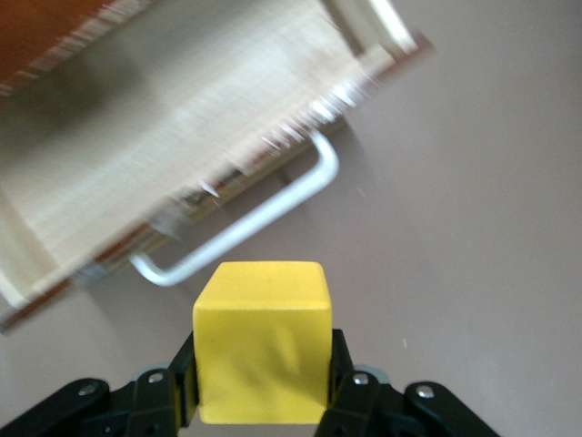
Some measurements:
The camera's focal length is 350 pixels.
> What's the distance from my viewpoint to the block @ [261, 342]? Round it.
0.13 m.
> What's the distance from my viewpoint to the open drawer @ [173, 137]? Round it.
0.28 m.
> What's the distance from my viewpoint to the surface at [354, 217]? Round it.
0.41 m.
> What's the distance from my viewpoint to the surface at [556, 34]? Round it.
0.40 m.
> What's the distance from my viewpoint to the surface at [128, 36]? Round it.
0.27 m.
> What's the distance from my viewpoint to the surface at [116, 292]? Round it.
0.42 m.
